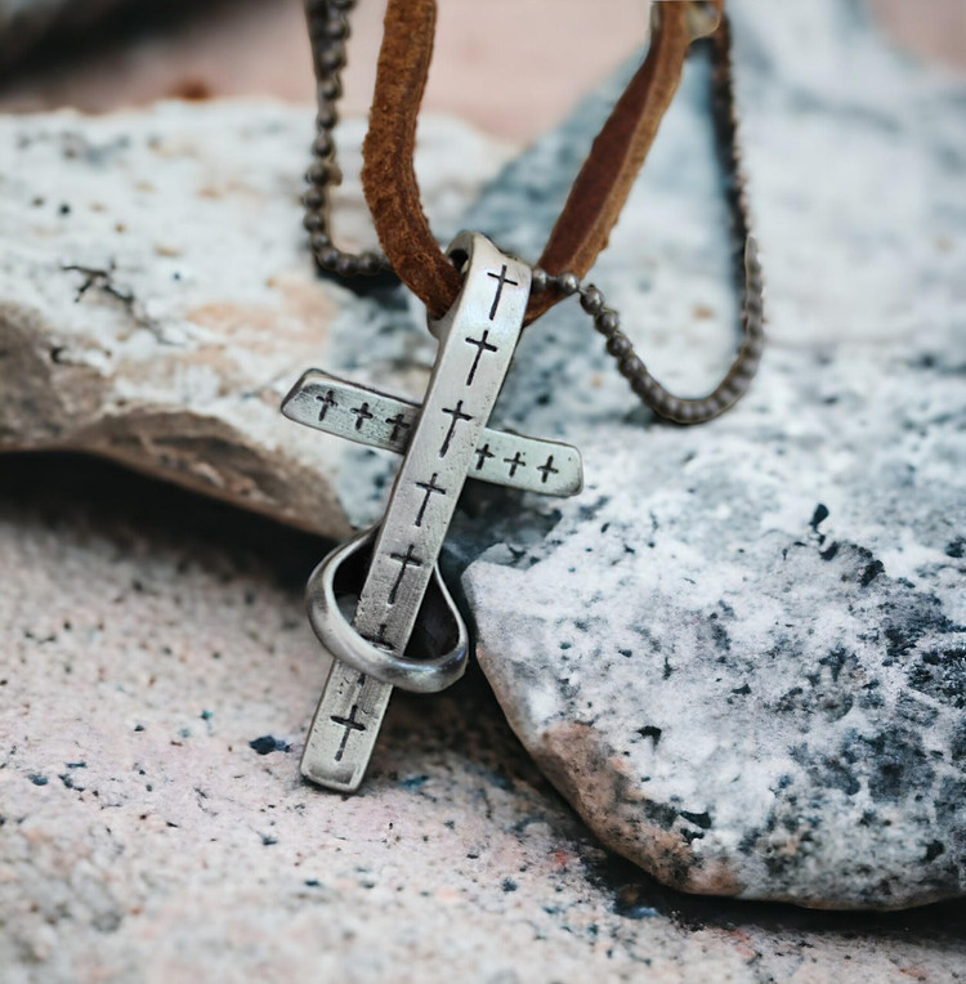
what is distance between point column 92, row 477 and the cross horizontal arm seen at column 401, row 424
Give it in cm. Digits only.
4.1
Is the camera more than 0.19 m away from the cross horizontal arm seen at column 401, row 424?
no
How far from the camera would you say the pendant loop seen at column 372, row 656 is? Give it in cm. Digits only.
10.6
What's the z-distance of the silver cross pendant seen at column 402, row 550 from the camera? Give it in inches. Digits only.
4.3
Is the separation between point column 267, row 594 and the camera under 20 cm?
yes
